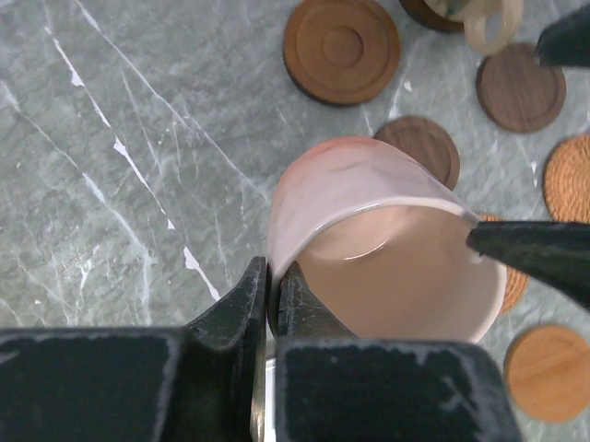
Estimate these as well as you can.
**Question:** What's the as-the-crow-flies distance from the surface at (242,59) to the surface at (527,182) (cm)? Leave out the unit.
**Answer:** 30.0

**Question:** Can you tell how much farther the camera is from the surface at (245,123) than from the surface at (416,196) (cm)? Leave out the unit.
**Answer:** 22.0

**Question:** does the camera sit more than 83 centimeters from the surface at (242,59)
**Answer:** Nope

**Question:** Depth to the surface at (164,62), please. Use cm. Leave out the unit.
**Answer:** 33.0

